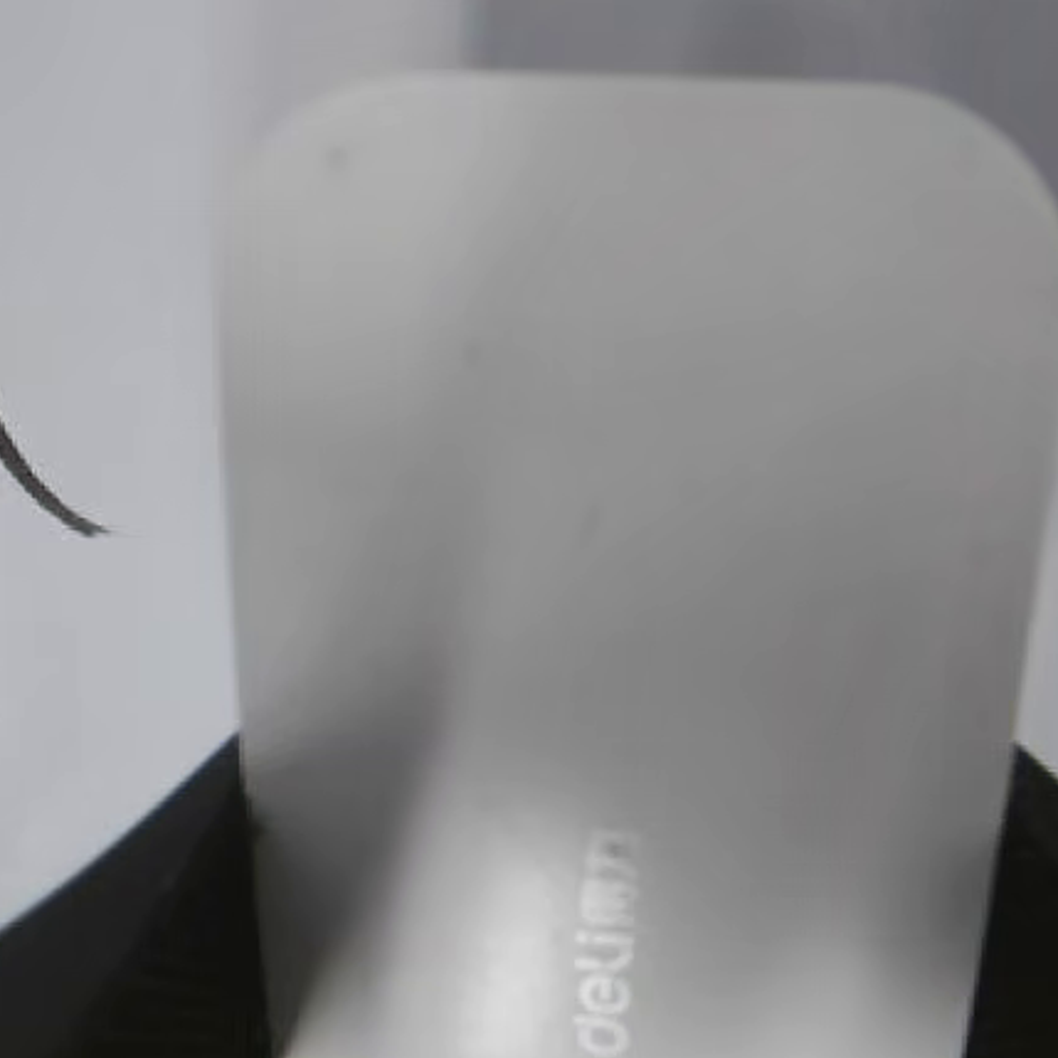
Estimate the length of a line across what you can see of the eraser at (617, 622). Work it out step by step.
Real size ≈ 6.3 cm
Edges: (235, 622), (1027, 622)
Size in the image = 1027 - 235 = 792 px
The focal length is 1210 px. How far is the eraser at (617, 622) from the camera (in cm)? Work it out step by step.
Depth = focal length · real size / size in the image = 1210 · 6.3 / 792 = 9.6 cm
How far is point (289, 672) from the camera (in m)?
0.098
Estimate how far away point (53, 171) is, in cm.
15.4
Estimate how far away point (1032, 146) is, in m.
0.138
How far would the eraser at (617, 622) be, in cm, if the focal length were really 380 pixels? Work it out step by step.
Depth = focal length · real size / size in the image = 380 · 6.3 / 792 = 3.0 cm
